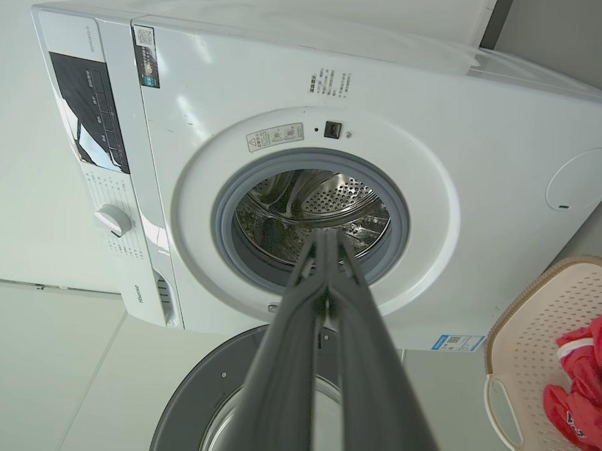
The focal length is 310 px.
> please estimate depth for the spot at pixel [219, 96]
388 millimeters
> From this vantage point, how far off is the spot at pixel [436, 17]?
797 millimeters
> farther from camera: the spot at pixel [230, 74] than the spot at pixel [510, 309]? (Y/N)
N
> Tell me the distance from the viewpoint to the spot at pixel [551, 299].
456 millimeters
> How long would a straight line from the spot at pixel [230, 74] to the spot at pixel [0, 356] be?
1655 millimeters
> The spot at pixel [521, 355] or the spot at pixel [0, 356], which one's closer?
The spot at pixel [521, 355]
> What distance separates the spot at pixel [219, 96] from the spot at pixel [551, 299]?
574 millimeters
> In the actual world, the spot at pixel [521, 355] is how far from the spot at pixel [510, 309]?
112 millimeters
